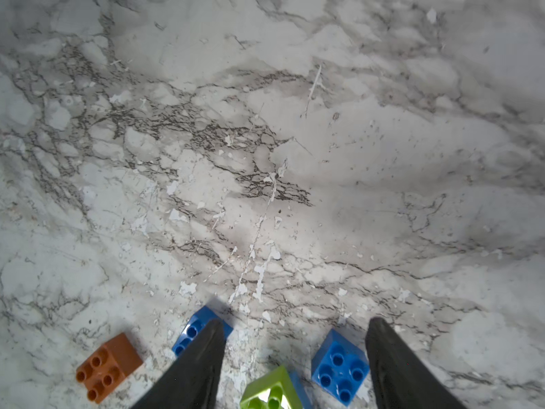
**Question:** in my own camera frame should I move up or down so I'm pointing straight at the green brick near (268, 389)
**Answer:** Down

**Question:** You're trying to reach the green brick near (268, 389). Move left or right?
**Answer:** Left

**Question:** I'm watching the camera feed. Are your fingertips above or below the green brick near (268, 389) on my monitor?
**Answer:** Above

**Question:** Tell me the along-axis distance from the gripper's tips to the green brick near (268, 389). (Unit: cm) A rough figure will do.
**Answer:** 2 centimetres

